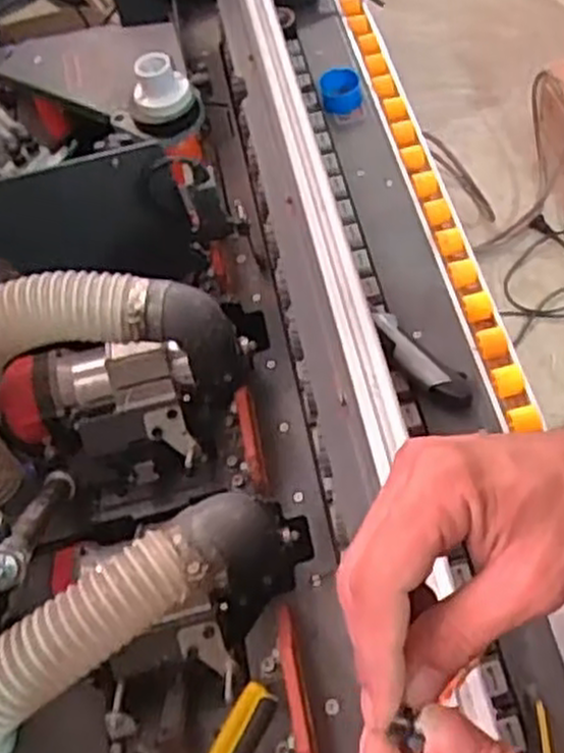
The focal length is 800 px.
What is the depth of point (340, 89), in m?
0.967
